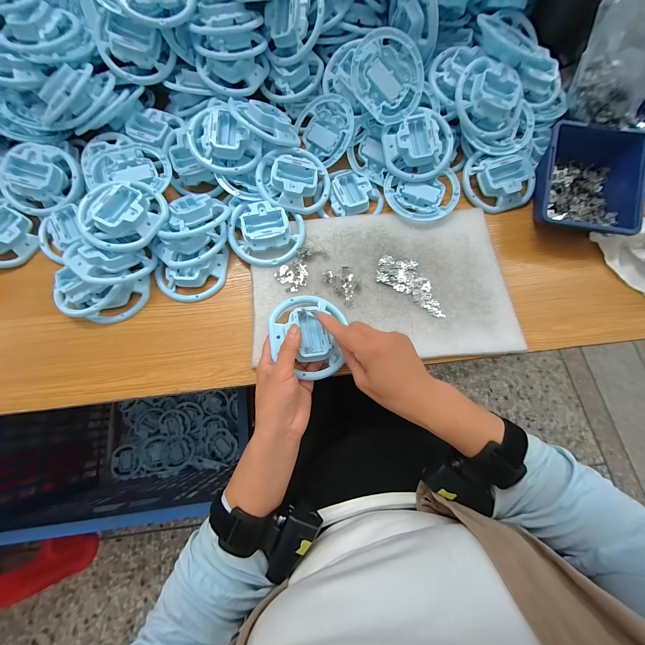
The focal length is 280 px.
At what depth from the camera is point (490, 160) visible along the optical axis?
39.8 cm

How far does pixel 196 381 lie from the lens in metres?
0.34

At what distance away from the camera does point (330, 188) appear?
1.338 ft

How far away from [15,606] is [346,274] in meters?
1.40

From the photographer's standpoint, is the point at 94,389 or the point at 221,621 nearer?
the point at 221,621

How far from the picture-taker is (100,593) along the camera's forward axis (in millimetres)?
859

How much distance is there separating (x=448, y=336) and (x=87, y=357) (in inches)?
18.15

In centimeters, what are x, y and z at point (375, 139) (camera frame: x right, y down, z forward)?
(8.0, -27.3, 41.5)

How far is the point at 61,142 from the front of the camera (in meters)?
0.42

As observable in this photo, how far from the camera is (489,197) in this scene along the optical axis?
1.351 ft

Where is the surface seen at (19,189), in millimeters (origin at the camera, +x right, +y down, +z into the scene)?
(-419, -184, 384)

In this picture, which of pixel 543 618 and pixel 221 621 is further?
pixel 221 621

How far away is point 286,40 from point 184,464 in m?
1.06

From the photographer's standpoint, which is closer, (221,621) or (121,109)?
(221,621)

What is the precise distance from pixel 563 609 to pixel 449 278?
1.022 feet

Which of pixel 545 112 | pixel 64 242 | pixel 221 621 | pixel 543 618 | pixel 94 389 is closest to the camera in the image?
pixel 543 618

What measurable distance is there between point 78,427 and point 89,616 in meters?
0.56

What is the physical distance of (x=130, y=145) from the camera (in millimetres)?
402

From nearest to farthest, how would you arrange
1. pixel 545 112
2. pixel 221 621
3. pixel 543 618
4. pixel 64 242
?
1. pixel 543 618
2. pixel 221 621
3. pixel 64 242
4. pixel 545 112

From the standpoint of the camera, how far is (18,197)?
0.40 m

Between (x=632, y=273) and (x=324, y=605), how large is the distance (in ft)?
1.71

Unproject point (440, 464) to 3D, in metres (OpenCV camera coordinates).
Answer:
(0.117, 0.141, 0.275)

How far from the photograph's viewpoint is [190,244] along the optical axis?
1.195 ft
